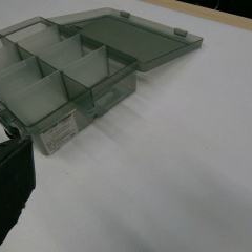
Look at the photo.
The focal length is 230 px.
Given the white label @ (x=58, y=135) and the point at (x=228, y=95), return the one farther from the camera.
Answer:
the point at (x=228, y=95)
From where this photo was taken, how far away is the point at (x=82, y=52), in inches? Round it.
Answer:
about 12 in
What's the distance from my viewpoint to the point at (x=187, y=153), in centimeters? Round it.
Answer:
about 20 cm
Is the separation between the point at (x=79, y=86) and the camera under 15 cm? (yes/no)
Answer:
no
